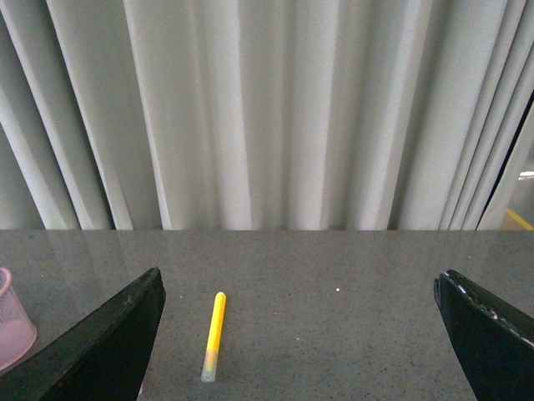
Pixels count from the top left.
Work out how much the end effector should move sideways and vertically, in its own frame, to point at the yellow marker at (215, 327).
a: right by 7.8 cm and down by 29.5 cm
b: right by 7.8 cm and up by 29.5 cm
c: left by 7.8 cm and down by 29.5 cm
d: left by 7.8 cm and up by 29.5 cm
c: left by 7.8 cm and down by 29.5 cm
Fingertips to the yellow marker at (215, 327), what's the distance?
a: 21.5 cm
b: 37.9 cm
b: 37.9 cm
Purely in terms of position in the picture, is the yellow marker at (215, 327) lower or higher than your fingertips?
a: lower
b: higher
a: lower
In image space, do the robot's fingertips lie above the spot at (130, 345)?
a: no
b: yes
b: yes
